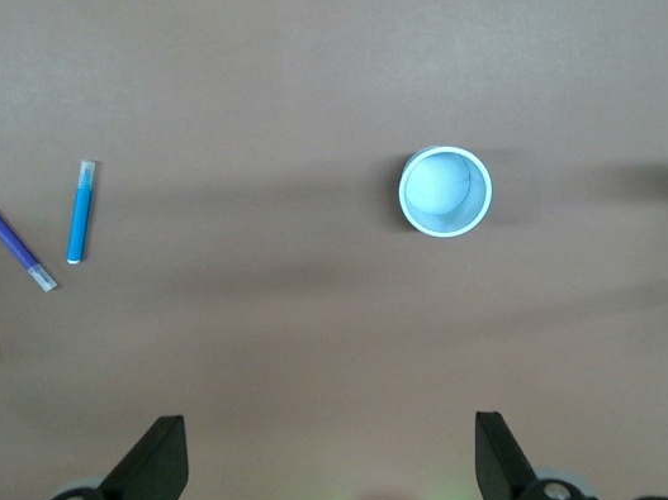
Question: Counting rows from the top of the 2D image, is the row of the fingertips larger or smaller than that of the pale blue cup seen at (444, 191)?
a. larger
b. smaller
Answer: a

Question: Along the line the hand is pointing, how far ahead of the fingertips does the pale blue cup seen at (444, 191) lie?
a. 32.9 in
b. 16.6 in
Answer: b

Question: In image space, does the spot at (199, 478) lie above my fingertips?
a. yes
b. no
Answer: b

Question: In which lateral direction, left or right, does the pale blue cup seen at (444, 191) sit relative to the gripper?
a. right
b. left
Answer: a

